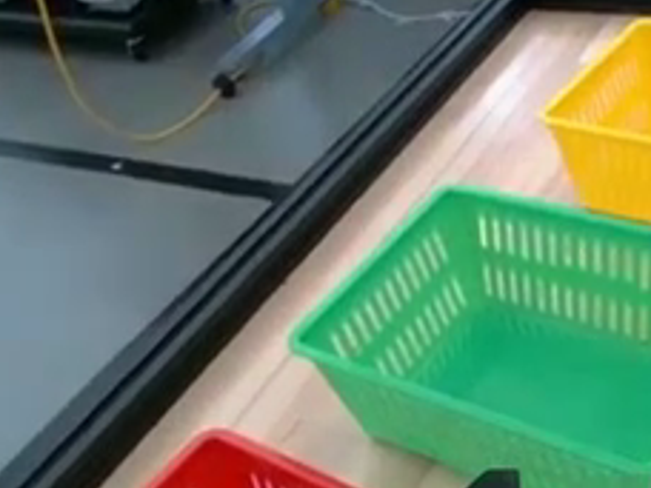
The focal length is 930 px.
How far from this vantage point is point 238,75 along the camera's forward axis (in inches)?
111.48

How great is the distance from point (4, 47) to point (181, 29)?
646 mm

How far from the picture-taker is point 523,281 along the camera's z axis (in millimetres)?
397

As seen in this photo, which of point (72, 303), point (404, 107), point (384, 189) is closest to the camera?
point (384, 189)

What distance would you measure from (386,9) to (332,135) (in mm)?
756

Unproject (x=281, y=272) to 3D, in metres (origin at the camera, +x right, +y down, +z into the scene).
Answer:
(-0.020, 0.015, 0.481)

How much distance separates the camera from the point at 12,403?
74.38 inches

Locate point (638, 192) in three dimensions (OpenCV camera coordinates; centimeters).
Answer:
(14.7, -2.5, 42.3)

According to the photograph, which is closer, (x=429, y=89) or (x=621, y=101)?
(x=621, y=101)

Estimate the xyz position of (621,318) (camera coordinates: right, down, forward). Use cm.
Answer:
(12.2, 3.0, 36.6)

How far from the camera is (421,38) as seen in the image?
277.6 centimetres

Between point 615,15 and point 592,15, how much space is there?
0.053ft

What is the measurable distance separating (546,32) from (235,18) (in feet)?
8.92

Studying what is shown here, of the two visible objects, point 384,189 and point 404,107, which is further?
point 404,107

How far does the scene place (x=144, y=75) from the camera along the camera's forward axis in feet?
9.91

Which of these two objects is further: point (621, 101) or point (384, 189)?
point (384, 189)

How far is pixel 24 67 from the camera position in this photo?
129.76 inches

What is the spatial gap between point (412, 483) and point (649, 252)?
12.8cm

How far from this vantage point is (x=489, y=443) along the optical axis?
30.3 cm

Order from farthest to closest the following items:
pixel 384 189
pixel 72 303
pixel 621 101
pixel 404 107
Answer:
pixel 72 303 → pixel 404 107 → pixel 384 189 → pixel 621 101

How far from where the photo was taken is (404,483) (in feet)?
1.14

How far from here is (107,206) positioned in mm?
2429

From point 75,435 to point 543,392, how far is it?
0.19 metres
